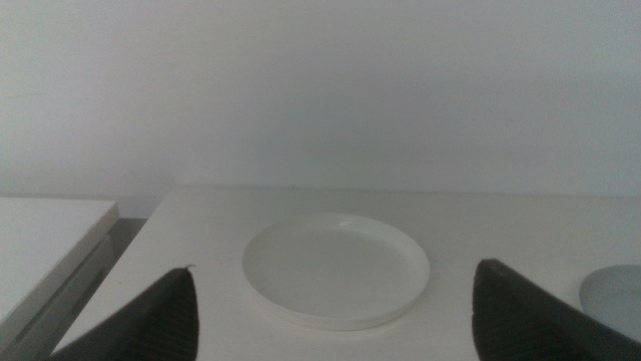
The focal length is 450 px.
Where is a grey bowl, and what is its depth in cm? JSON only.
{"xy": [616, 295], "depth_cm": 44.1}
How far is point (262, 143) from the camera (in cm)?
63.2
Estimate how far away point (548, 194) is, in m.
0.665
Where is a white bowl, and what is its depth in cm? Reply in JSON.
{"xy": [336, 270], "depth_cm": 47.5}
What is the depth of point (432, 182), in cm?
65.7
